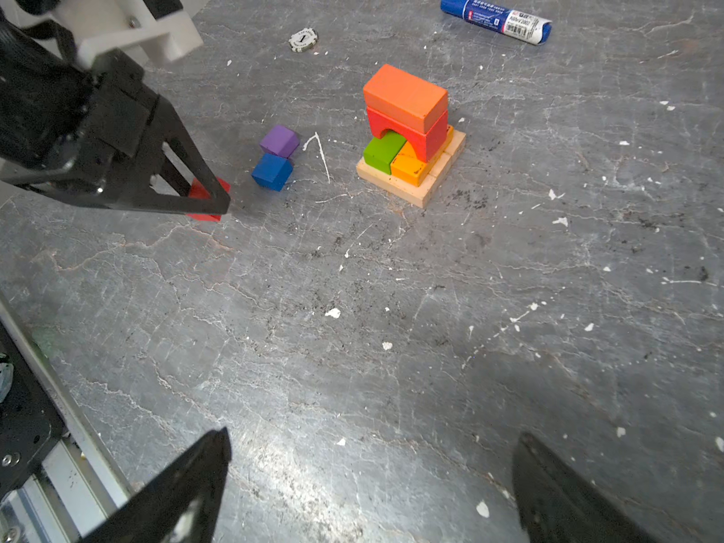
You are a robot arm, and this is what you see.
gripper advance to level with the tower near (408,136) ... 0.203 metres.
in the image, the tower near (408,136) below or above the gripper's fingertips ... Above.
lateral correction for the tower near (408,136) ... Right.
